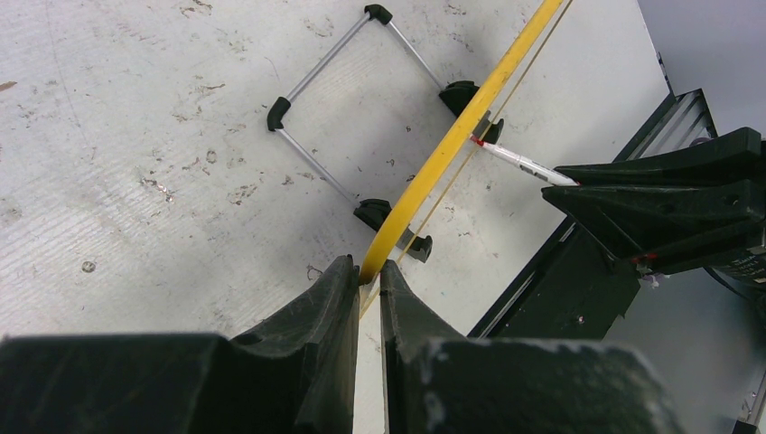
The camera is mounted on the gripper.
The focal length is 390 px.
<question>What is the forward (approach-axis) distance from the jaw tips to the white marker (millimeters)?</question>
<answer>Around 142 mm</answer>
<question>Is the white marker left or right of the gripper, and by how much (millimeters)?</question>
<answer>121 mm right</answer>
